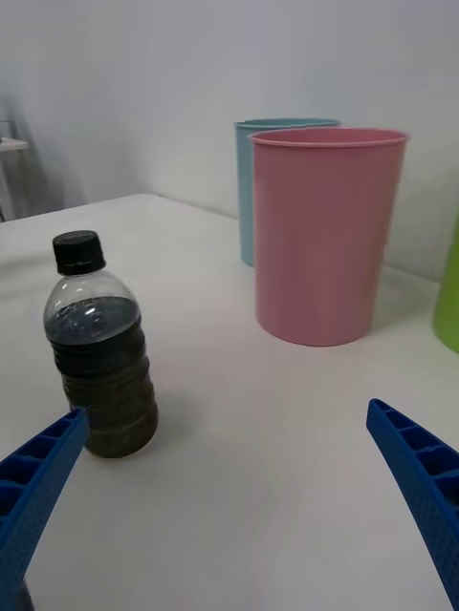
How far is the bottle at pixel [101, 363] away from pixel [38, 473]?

approx. 0.16 meters

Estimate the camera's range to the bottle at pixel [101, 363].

approx. 0.26 meters

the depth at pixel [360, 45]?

approx. 0.54 meters

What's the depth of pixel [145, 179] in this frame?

approx. 1.14 meters

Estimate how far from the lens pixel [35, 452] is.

approx. 0.12 meters

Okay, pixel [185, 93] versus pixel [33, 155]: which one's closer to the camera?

pixel [185, 93]

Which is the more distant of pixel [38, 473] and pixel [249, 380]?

pixel [249, 380]

